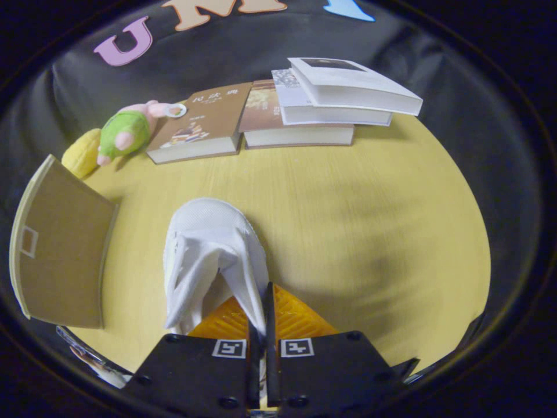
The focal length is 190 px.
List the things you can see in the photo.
Books, a white cloth-like item, a green and pink plush toy, a yellow object, a brown panel or box, colourful letters, a table and a gripper.

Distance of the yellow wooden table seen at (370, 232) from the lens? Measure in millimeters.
196 millimetres

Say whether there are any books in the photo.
Yes, there are books in the photo.

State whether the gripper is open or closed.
The gripper looks closed or nearly closed, with its fingers close together beside the white item.

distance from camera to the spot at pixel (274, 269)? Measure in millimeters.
186 millimetres

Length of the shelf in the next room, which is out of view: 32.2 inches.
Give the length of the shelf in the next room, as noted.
The shelf in the next room is 32.2 inches long.

